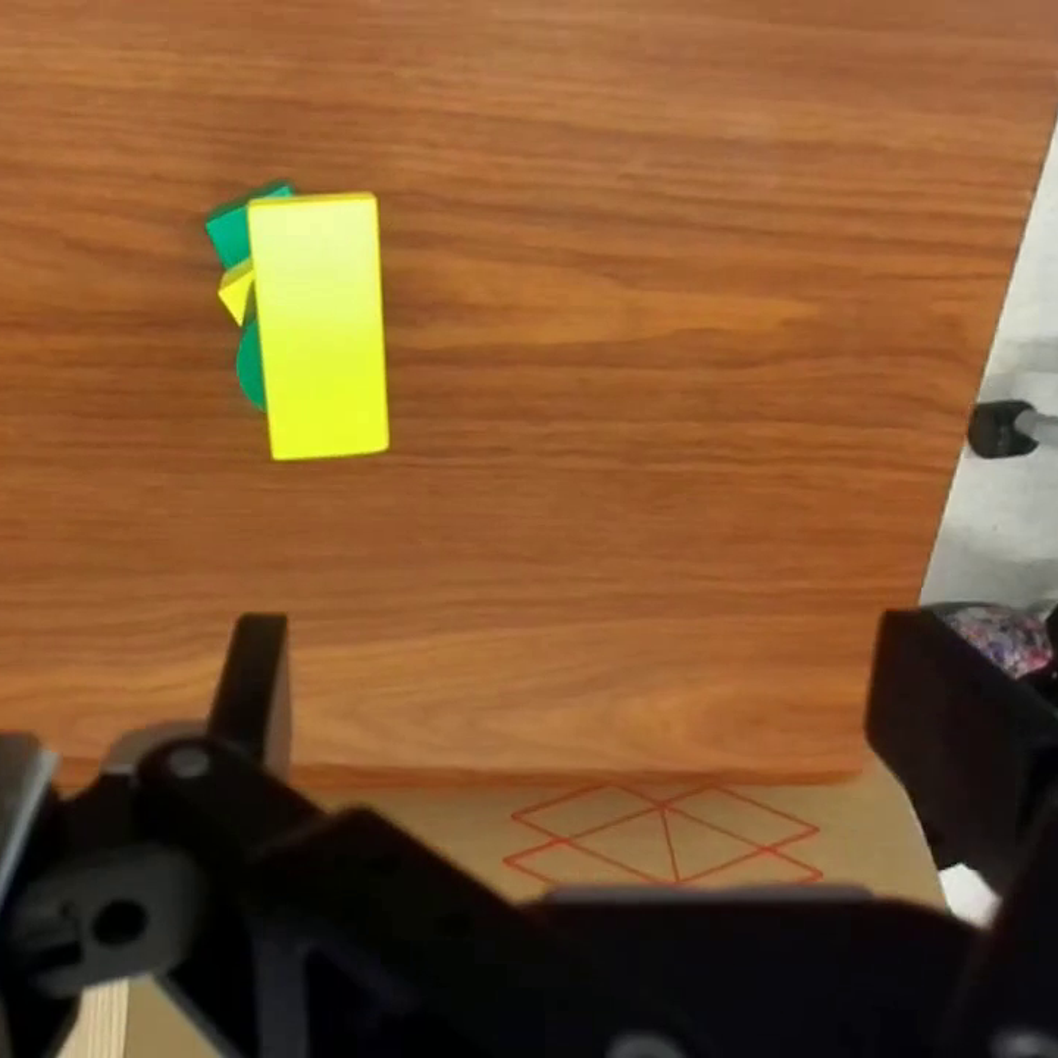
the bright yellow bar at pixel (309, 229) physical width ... 26 mm
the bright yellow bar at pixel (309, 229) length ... 57 mm
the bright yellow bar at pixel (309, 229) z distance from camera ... 225 mm
